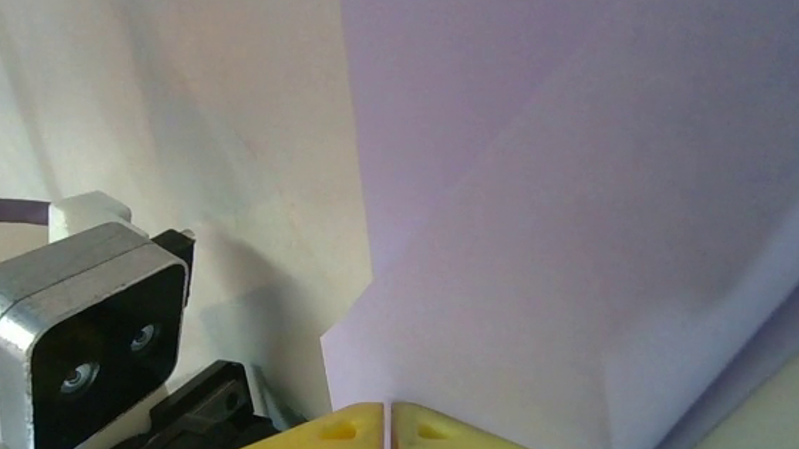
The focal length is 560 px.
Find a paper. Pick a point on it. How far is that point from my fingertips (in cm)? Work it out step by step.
Where the fingertips would meet: at (387, 428), depth ≈ 9.4 cm
Paper: at (653, 206), depth ≈ 6.0 cm
Forward = object depth − fingertip depth = 6.0 − 9.4 = -3.4 cm
Right of the fingertips ≈ 2.8 cm
Down from the fingertips ≈ -3.6 cm
Total distance = √(forward² + right² + down²) = √((-3.4)² + 2.8² + (-3.6)²) = 5.7 cm
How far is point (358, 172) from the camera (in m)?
0.108
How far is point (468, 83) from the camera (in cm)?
7.8
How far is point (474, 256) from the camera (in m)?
0.082
